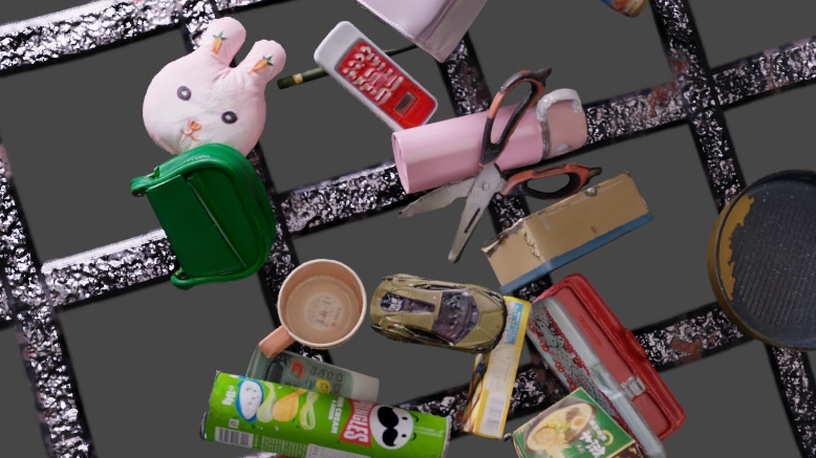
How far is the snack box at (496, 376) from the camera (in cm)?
97.5
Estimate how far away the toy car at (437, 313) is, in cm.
96.2
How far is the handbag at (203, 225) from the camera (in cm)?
95.3
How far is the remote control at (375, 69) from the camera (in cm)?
101.2
